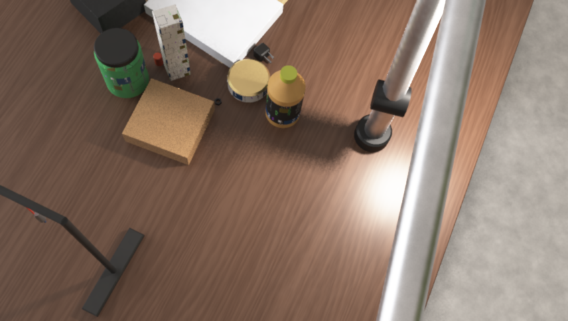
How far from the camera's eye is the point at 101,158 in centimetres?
113.7

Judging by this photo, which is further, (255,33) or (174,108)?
(255,33)

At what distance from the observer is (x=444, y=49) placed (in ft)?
1.961

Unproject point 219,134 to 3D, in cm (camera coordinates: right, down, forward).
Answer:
(-12.7, -5.1, 117.2)

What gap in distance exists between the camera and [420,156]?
1.887 feet

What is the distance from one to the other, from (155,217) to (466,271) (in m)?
1.263

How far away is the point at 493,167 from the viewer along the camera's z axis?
2146 mm

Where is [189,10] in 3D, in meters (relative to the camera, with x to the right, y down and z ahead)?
(-0.195, -0.311, 1.235)

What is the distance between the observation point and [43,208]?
750 mm

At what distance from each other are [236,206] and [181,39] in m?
0.324

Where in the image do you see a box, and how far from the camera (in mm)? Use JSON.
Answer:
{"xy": [169, 121], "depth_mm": 1134}

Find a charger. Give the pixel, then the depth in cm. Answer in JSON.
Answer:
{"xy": [262, 53], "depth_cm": 121.6}

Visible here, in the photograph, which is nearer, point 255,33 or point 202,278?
point 202,278

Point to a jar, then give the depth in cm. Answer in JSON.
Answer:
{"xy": [121, 62], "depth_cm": 106.9}

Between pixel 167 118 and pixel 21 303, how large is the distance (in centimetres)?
41.4

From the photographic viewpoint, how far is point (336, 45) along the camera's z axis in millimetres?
1267

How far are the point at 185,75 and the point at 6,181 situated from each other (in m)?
0.393

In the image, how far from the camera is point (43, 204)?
1.097 m

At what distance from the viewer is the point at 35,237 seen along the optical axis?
1.074 m

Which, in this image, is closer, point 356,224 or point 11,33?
point 356,224
